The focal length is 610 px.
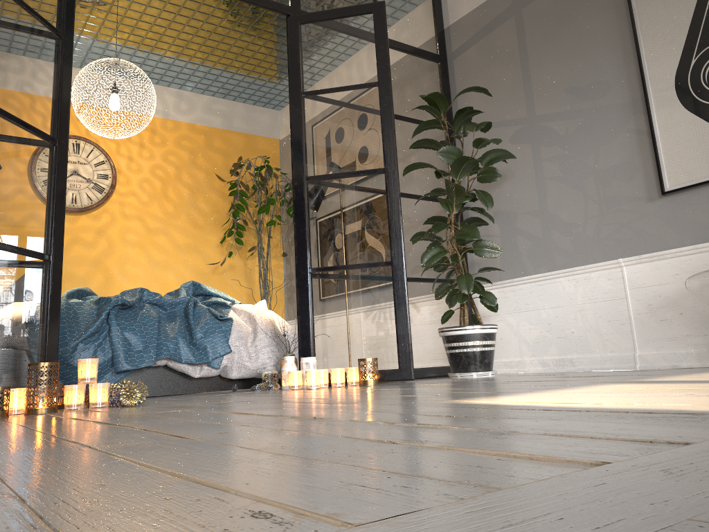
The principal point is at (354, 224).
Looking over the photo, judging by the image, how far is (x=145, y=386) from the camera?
254cm

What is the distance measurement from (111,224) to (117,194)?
11.5 inches

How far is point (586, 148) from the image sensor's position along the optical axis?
366 centimetres

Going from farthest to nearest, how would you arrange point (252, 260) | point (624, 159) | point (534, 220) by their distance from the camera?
point (252, 260), point (534, 220), point (624, 159)

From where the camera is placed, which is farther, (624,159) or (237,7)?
(237,7)

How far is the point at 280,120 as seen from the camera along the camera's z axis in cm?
695

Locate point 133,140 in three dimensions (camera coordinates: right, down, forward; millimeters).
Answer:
(-2129, -809, 5913)

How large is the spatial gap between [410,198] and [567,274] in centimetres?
114

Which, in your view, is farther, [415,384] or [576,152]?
[576,152]

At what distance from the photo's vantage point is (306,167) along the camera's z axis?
12.1 ft

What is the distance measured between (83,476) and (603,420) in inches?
30.5

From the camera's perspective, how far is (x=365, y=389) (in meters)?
2.76

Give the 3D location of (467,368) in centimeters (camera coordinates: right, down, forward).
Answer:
(65, 84, 354)

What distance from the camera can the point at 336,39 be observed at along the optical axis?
3.85m

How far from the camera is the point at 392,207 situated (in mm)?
3539

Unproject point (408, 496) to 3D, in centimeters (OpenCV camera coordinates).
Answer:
(5, 23, 51)

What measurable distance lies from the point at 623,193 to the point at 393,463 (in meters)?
3.12

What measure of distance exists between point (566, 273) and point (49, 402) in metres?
2.81

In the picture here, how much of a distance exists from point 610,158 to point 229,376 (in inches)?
100

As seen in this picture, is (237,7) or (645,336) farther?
(237,7)

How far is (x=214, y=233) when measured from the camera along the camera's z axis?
243 inches

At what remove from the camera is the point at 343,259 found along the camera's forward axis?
3.54m

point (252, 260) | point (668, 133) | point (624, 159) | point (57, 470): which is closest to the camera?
point (57, 470)
